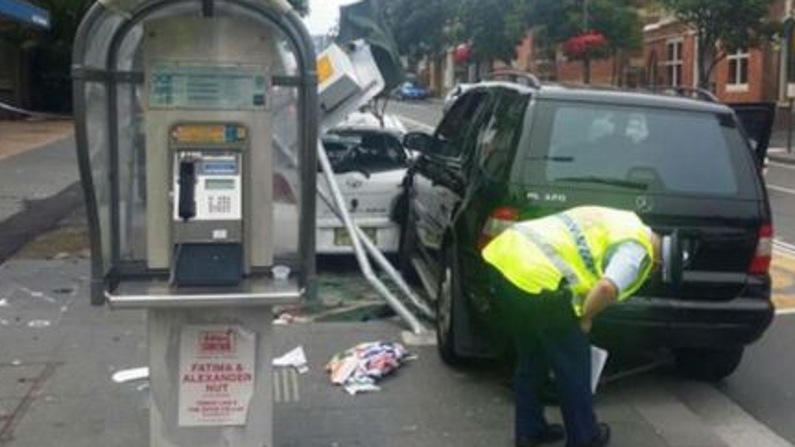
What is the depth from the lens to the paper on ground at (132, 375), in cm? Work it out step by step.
Opposite edges: (111, 378), (148, 372)
Real size parallel to the image plane ≈ 21.9 cm
Size in pixels = √((148 - 111)² + (378 - 372)²) = 37 px
Focal length ≈ 1090 px
Depth = focal length × real size / size in pixels = 1090 × 21.9 / 37 = 645.2 cm
